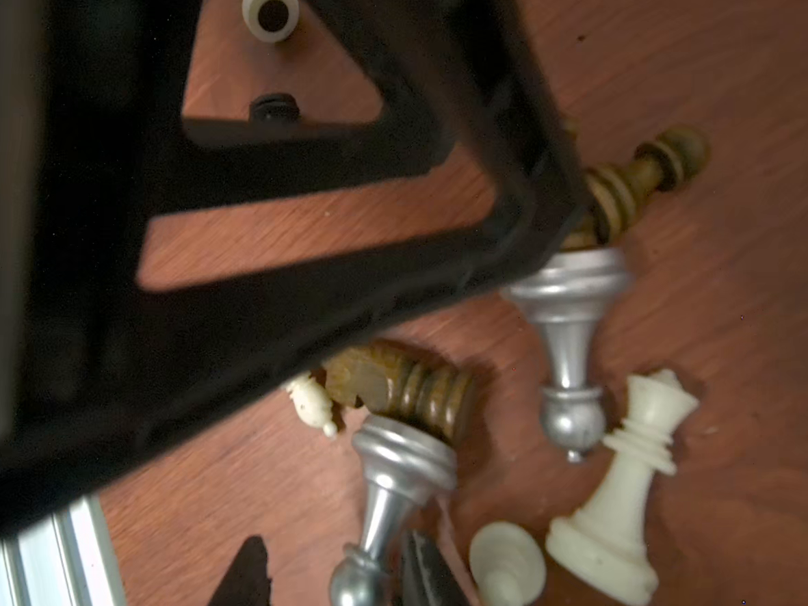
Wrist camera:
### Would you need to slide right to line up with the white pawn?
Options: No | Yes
Yes

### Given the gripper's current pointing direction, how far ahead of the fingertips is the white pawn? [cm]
0.5 cm

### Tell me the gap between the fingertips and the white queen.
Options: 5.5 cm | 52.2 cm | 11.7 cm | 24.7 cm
5.5 cm

